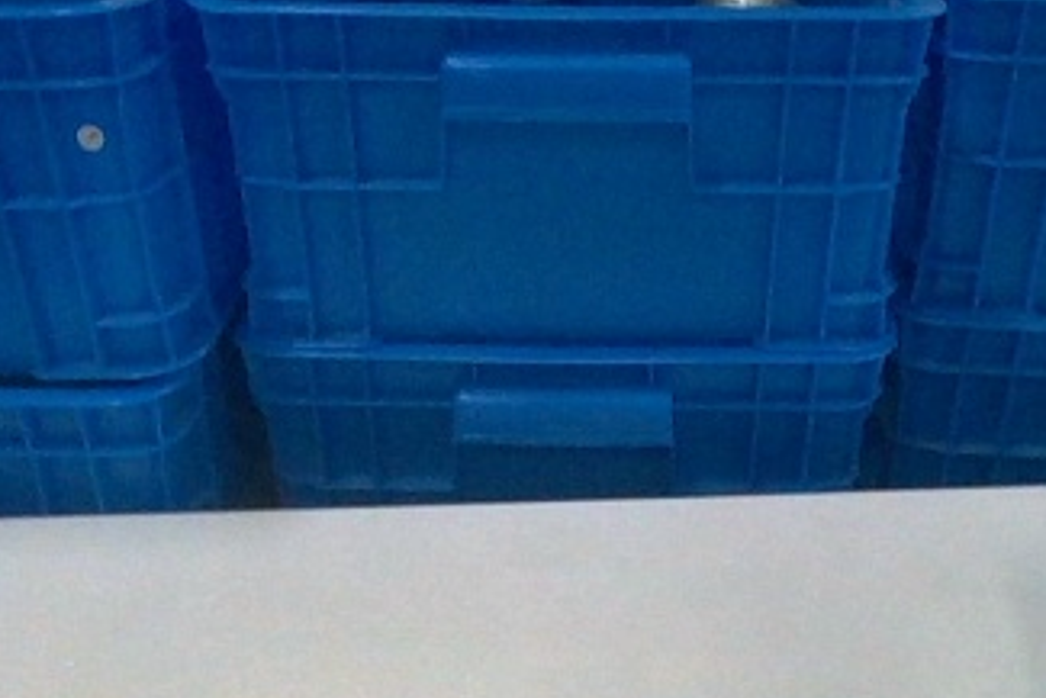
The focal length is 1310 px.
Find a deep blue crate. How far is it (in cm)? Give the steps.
Pixel: (635, 165)
Opposite edges: (233, 109), (905, 109)
Size in the image = 905 - 233 = 672 px
Actual size ≈ 28.5 cm
Depth = focal length · actual size / size in the image = 1310 · 28.5 / 672 = 55.6 cm
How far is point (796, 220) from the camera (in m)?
0.582
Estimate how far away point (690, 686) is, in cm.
48.4
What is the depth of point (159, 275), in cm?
54.8
